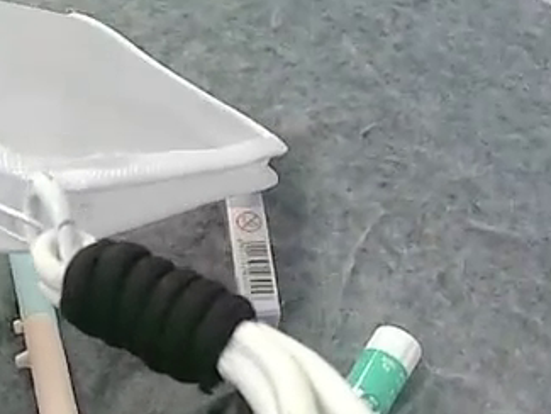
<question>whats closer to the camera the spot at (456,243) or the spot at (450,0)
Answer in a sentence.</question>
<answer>The spot at (456,243) sits closer.</answer>
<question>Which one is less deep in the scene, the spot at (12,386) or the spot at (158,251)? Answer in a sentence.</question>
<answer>The spot at (12,386) is closest.</answer>
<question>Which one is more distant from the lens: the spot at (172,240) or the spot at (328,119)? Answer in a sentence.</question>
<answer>The farther one is the spot at (328,119).</answer>
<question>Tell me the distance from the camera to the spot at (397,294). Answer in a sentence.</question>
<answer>I'd estimate 31.3 centimeters.</answer>
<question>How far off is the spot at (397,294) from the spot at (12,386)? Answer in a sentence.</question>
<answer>It comes to 15.1 centimeters.</answer>
